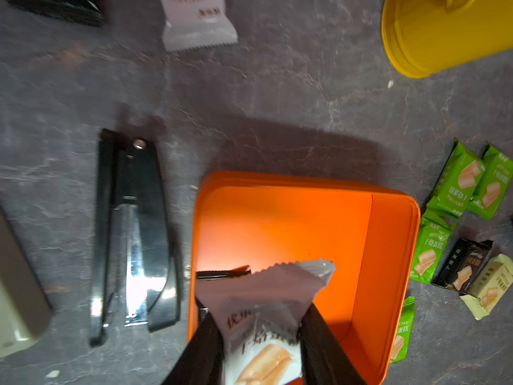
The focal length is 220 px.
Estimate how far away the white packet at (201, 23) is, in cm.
15.7
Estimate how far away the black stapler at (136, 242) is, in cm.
16.1
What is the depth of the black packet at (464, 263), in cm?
25.9
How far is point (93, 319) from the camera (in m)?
0.153
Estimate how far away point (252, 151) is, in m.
0.197
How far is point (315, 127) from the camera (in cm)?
20.8
